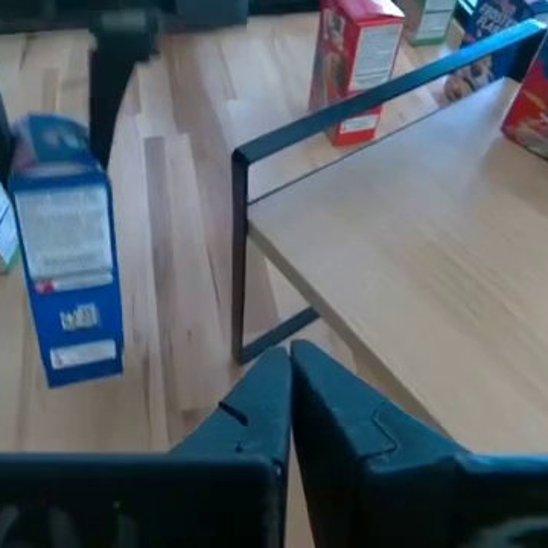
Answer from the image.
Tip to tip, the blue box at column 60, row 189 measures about 134 mm.
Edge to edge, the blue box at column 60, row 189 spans 38 mm.
